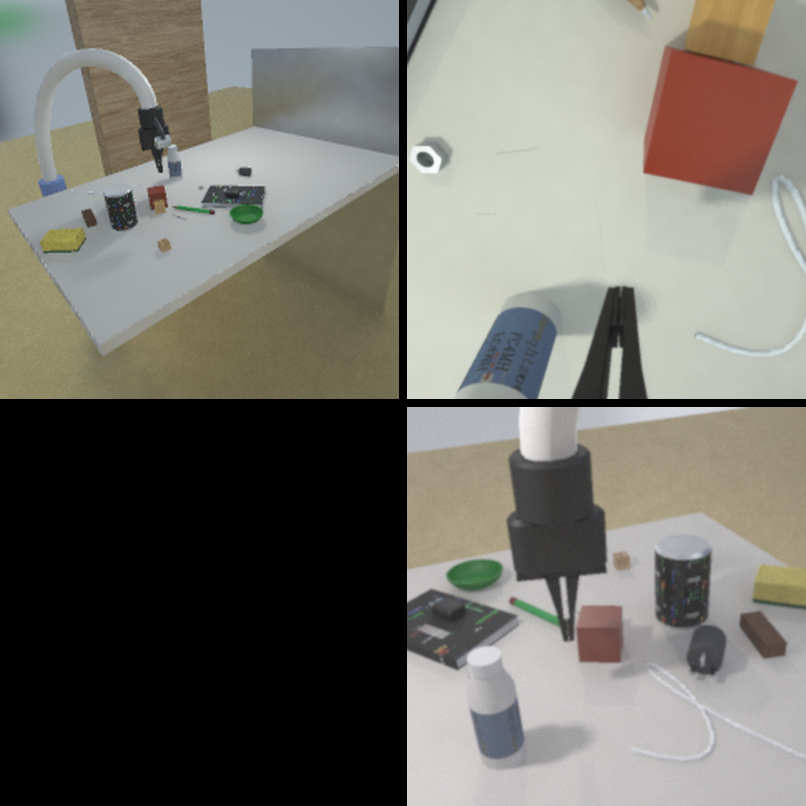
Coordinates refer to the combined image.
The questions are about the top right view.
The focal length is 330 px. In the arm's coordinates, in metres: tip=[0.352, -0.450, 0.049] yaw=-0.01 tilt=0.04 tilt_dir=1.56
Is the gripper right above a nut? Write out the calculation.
Nut: pixel (423, 161)
Spot straight below the gripper: (628, 218)
Gap right in the picture ≈ -0.121 m
Gap up in the picture ≈ 0.041 m
Picture right, in the arm's axes = (cos(yaw), sin(yaw)) = (cos(-0.01), sin(-0.01)) = (1.000, -0.010)
Picture up, in the arm's axes = (-sin(yaw), cos(yaw)) = (0.010, 1.000)
Move = gap right × picture right + gap up × picture up = -0.121 × (1.000, -0.010) + 0.041 × (0.010, 1.000) = (-0.121, 0.042) m
Target = tip + move = (0.352, -0.450) + (-0.121, 0.042) = (0.231, -0.408) m
Distance to move = √((-0.121)² + 0.042²) = 0.128 m
Lined up (within 0.02 m)? 0.128 ≥ 0.02, so no
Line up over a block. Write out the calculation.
Block: pixel (713, 120)
Spot straight below the gripper: (628, 218)
Gap right in the picture ≈ 0.038 m
Gap up in the picture ≈ 0.078 m
Picture right, in the arm's axes = (cos(yaw), sin(yaw)) = (cos(-0.01), sin(-0.01)) = (1.000, -0.010)
Picture up, in the arm's axes = (-sin(yaw), cos(yaw)) = (0.010, 1.000)
Move = gap right × picture right + gap up × picture up = 0.038 × (1.000, -0.010) + 0.078 × (0.010, 1.000) = (0.039, 0.078) m
Target = tip + move = (0.352, -0.450) + (0.039, 0.078) = (0.391, -0.372) m
Distance to move = √(0.039² + 0.078²) = 0.087 m
Already lined up (within 0.02 m)? 0.087 ≥ 0.02, so no
